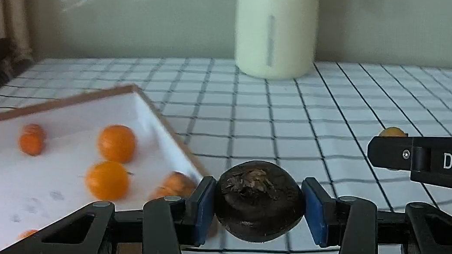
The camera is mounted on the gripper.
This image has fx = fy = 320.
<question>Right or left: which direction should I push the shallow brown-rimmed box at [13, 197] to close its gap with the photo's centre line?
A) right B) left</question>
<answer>A</answer>
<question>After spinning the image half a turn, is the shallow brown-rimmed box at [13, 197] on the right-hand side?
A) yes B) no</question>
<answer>A</answer>
